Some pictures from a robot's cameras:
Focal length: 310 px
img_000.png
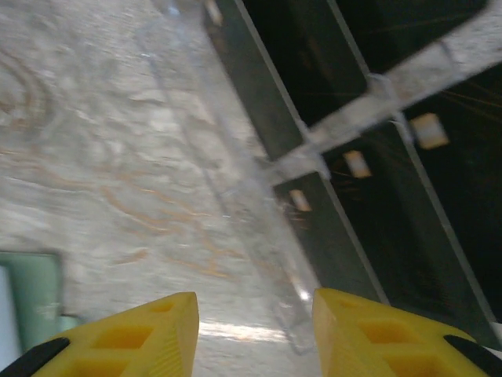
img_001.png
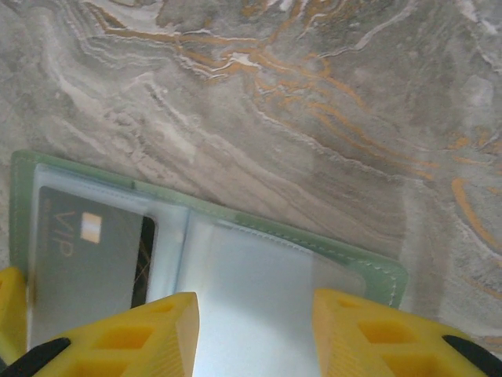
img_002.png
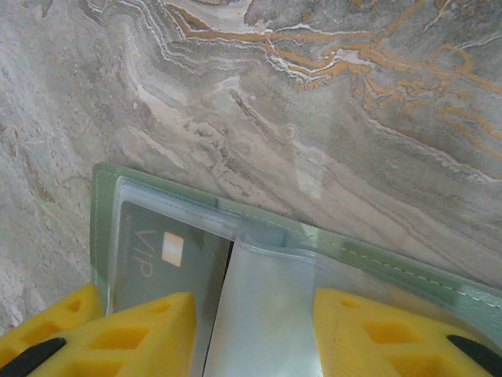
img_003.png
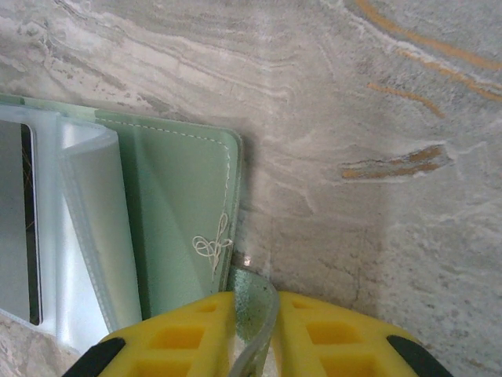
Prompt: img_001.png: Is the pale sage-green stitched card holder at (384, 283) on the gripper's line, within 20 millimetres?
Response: Nope.

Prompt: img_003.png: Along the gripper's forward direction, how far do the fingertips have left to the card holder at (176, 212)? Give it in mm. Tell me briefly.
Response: Approx. 16 millimetres.

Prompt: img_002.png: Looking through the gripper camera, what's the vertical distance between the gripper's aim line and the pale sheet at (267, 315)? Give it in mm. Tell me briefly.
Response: It's 12 millimetres down.

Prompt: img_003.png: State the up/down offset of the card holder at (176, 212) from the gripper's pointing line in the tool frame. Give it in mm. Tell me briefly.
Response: 23 millimetres up in the wrist view.

